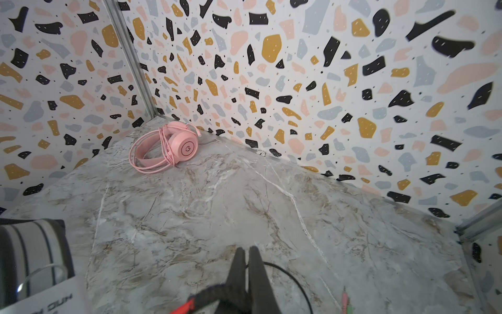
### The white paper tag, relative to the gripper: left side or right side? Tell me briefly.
That's left.

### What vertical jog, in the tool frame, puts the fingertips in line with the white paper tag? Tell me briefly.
The white paper tag is 2.2 in down.

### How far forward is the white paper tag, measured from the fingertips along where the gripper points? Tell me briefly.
That'd be 0.4 in.

